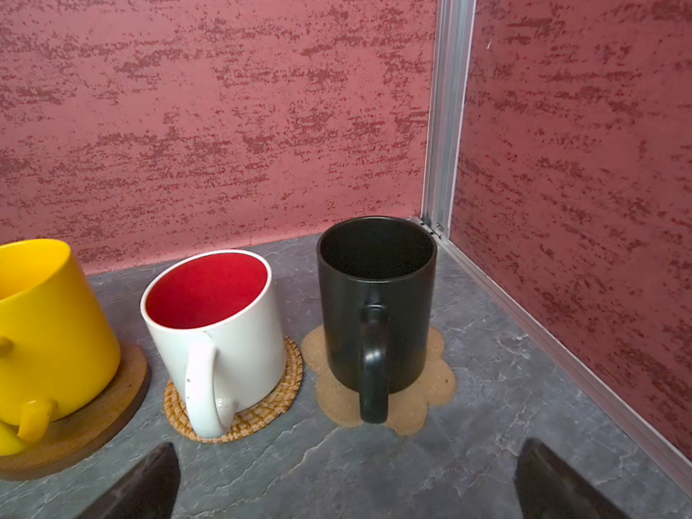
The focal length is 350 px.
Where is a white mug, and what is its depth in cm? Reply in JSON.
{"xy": [210, 312], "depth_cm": 27.2}
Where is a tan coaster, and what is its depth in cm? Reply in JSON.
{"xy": [254, 417], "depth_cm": 24.3}
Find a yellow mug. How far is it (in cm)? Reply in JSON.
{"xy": [5, 312], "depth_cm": 19.1}
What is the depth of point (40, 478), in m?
0.223
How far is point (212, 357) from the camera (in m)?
0.198
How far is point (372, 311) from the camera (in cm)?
20.3
